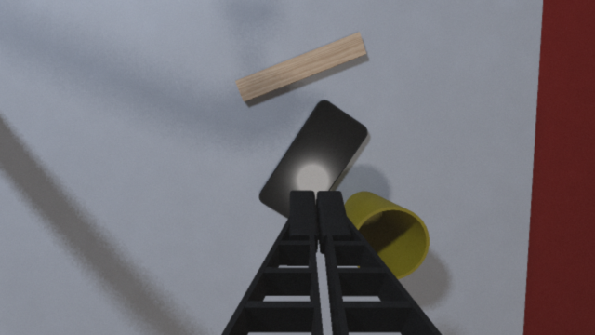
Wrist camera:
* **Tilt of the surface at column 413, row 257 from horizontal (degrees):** 83
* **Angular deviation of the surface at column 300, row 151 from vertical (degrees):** 90
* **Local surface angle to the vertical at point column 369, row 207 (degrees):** 6
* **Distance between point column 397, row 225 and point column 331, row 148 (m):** 0.116
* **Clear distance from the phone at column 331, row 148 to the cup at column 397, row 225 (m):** 0.027
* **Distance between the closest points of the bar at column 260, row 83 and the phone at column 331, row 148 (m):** 0.031
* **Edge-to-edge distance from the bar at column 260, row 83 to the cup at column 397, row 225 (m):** 0.151
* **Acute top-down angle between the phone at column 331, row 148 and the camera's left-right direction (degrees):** 57
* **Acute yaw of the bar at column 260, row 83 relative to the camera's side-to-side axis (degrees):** 21
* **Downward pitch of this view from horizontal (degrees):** 79
